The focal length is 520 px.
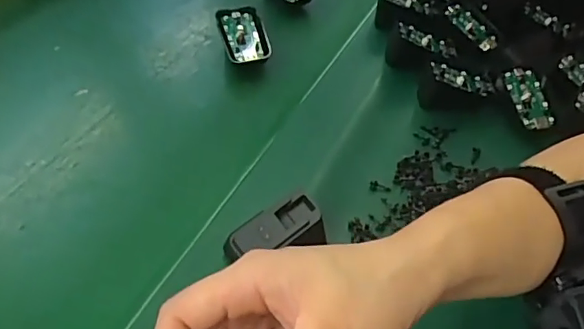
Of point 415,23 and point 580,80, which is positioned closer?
point 580,80

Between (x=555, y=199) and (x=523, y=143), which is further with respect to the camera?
(x=523, y=143)

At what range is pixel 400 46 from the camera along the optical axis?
0.506 metres

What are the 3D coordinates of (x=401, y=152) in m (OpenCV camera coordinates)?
(0.095, -0.010, 0.451)

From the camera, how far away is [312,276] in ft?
0.697

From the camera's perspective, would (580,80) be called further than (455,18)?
No

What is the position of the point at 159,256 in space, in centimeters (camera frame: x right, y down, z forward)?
(-18.4, 12.7, 71.9)

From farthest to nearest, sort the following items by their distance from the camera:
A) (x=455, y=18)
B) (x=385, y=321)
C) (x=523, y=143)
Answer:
1. (x=455, y=18)
2. (x=523, y=143)
3. (x=385, y=321)

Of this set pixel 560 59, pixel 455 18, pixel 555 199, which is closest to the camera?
pixel 555 199

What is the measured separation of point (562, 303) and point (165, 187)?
53.3 cm

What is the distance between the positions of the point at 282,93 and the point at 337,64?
0.065 m

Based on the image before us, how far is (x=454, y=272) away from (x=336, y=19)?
0.463 meters

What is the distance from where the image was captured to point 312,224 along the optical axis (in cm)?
35.0

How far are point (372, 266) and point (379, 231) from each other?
176 millimetres

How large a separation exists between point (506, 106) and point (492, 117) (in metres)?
0.016

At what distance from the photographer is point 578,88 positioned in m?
0.471

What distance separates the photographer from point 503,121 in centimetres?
46.5

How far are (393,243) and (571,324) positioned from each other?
10.2cm

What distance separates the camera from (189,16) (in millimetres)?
587

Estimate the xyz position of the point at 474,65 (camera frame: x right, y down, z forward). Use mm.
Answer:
(180, -98, 513)

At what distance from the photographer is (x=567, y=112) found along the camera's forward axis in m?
0.457

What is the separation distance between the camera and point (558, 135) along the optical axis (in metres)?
0.445

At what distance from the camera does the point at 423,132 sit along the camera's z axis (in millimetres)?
466
